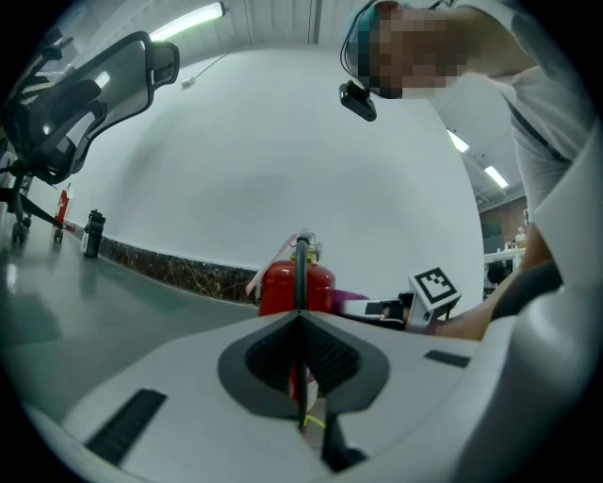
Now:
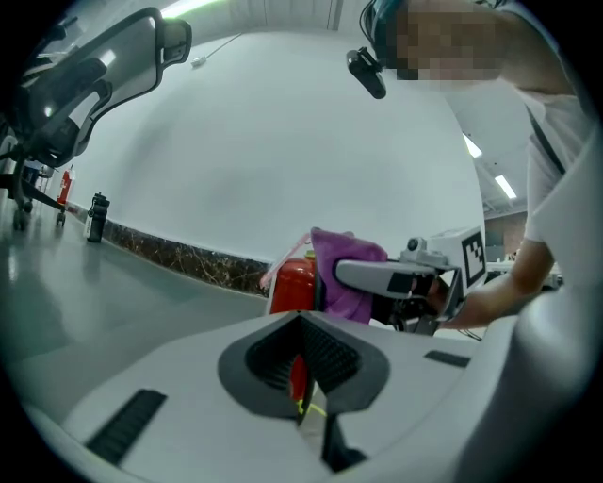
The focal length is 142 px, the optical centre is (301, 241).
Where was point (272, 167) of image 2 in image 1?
[259, 177]
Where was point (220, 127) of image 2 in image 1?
[208, 143]
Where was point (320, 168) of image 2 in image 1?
[306, 174]
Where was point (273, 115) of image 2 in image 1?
[258, 128]
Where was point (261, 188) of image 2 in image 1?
[249, 198]
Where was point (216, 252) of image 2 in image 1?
[206, 263]
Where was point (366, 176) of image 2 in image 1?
[351, 179]
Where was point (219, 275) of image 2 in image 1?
[210, 286]
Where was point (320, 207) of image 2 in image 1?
[308, 212]
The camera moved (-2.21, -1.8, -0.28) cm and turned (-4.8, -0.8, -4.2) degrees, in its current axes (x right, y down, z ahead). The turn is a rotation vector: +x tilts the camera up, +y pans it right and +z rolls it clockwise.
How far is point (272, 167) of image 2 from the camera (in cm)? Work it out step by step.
In image 1: (259, 177)
Lens distortion: too large to triangulate
Depth ≈ 39.4 cm
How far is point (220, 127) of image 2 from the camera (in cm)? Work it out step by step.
In image 1: (208, 143)
Lens distortion: too large to triangulate
Depth ≈ 40.8 cm
